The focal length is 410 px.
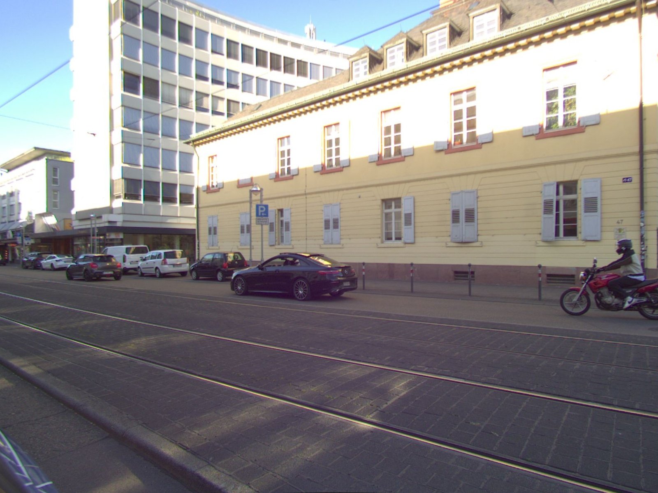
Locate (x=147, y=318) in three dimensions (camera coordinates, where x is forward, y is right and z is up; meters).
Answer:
(8.87, -3.87, -1.49)

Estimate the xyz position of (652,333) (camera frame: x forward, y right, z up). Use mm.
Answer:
(6741, 5386, -1411)

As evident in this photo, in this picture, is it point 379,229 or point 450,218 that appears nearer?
point 450,218

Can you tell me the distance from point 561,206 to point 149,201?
35.9 meters

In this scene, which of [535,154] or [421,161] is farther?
[421,161]

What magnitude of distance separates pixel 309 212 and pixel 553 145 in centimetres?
1196

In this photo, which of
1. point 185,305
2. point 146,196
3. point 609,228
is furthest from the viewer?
point 146,196

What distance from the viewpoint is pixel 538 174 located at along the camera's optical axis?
1463 centimetres

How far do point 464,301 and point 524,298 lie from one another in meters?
1.86

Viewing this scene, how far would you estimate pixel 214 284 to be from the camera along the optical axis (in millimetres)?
20117

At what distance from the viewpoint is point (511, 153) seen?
15227 mm

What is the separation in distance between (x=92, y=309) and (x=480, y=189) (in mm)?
13679

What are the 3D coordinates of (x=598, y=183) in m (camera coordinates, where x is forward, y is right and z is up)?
(13.42, 8.92, 2.05)

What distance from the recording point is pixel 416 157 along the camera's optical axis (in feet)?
58.6

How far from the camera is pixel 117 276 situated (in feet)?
73.3

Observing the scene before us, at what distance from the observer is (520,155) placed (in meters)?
15.0

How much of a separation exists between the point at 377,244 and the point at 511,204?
618 cm

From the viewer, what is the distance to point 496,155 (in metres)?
15.6

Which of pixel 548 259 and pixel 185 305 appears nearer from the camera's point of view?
pixel 185 305

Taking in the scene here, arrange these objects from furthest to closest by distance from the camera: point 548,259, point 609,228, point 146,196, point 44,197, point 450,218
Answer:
point 44,197 > point 146,196 > point 450,218 > point 548,259 > point 609,228

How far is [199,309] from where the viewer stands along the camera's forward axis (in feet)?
33.7

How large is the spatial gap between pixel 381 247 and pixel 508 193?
5.99 metres

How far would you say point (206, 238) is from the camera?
28291 mm
